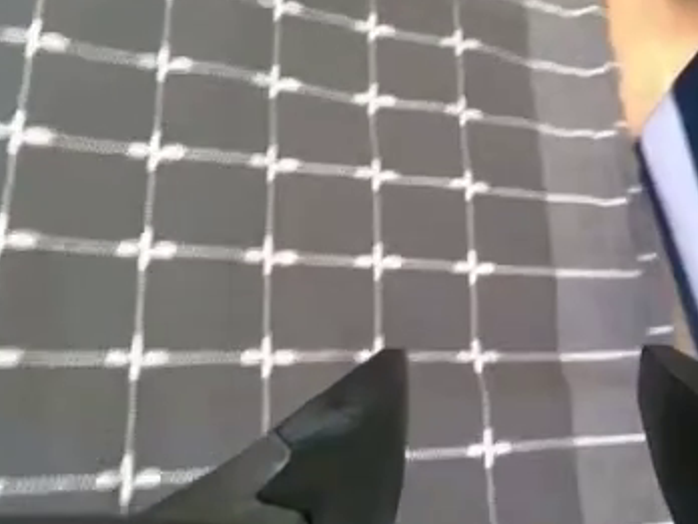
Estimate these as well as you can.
1. I'd like the distance from the camera to the spot at pixel (532, 151). [centimetres]
About 25.4 centimetres.
2. At what distance from the camera does the spot at pixel (269, 249) appear? [centimetres]
About 20.9 centimetres.
3. the spot at pixel (295, 294) vs the spot at pixel (396, 422), which is further away
The spot at pixel (295, 294).
4. Judging from the image, how far is the spot at pixel (592, 45) from the spot at pixel (356, 282)? [centimetres]
About 16.8 centimetres.
